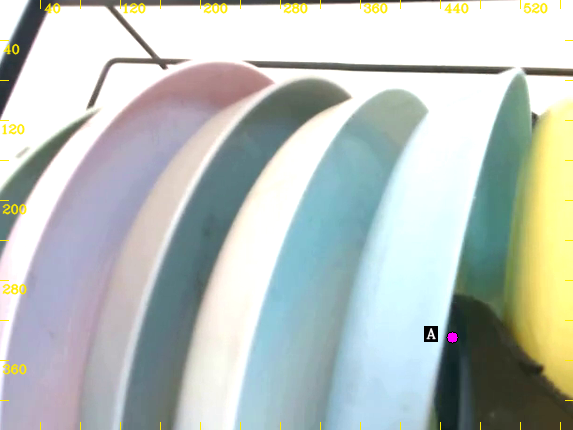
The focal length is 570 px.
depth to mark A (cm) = 9.3
